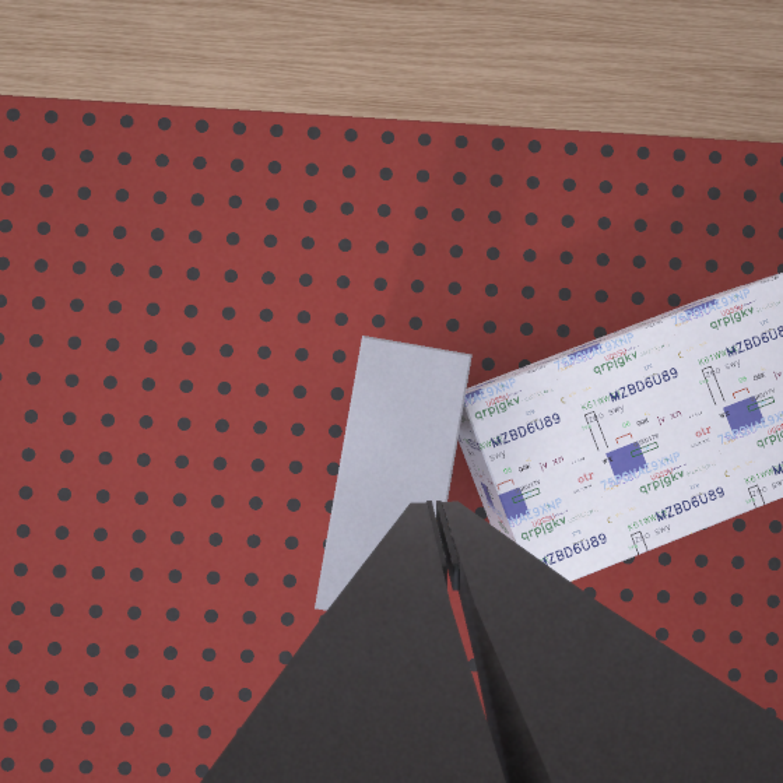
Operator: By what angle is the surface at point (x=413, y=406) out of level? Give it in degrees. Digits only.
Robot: 0
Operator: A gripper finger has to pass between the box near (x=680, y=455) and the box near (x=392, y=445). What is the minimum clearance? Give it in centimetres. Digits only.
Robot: 0.7
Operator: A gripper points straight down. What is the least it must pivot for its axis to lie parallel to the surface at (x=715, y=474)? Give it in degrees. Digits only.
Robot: 90
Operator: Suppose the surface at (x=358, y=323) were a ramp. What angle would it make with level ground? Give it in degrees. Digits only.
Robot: 0
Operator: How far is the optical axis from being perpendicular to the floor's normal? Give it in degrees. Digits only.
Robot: 88
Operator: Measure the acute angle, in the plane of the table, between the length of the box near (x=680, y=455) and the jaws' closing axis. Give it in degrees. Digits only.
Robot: 19
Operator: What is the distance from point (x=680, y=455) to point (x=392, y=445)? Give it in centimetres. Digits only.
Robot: 13.9
